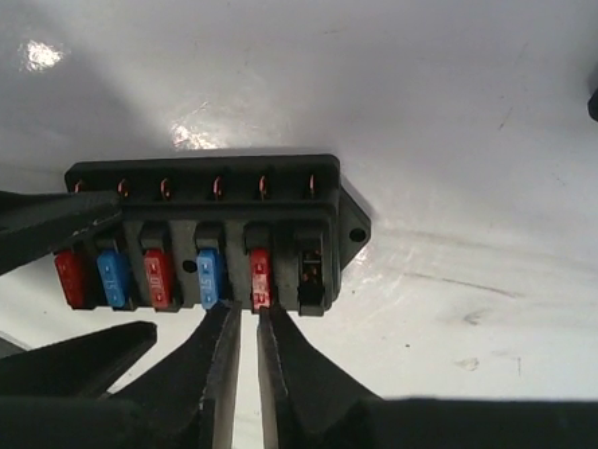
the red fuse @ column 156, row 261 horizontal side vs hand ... left
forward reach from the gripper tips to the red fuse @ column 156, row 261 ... 18 millimetres
